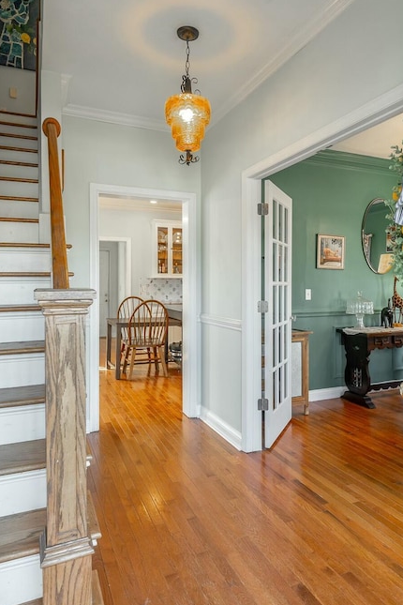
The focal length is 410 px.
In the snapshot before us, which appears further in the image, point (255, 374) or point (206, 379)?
point (206, 379)

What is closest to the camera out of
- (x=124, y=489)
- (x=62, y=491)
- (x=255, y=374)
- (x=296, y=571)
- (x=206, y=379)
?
(x=62, y=491)

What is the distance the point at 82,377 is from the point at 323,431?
2846 mm

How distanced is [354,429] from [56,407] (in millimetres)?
3083

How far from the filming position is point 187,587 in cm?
179

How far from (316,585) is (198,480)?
1097mm

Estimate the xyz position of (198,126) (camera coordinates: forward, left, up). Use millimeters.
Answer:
(2434, 18, 1055)

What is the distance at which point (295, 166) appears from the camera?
4324 mm

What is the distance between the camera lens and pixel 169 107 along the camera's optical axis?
2.45m

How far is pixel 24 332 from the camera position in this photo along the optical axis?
212 cm

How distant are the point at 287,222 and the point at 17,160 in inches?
90.5

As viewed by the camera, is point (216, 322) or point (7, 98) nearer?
point (216, 322)

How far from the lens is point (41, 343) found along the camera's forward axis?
204 cm

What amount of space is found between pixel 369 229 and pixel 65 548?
14.7 ft

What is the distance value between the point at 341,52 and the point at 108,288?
7298mm

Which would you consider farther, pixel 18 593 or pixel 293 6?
pixel 293 6

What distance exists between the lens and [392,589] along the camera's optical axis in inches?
68.7

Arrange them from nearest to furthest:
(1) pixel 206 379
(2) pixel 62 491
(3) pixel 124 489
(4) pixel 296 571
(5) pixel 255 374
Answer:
(2) pixel 62 491 → (4) pixel 296 571 → (3) pixel 124 489 → (5) pixel 255 374 → (1) pixel 206 379

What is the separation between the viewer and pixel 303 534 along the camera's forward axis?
2.14m

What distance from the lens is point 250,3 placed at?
85.7 inches

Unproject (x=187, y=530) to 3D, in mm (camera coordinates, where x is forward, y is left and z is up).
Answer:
(2195, 68, -1180)

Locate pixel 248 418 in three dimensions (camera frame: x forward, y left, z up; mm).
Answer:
(3222, -370, -895)

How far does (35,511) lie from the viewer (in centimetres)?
155
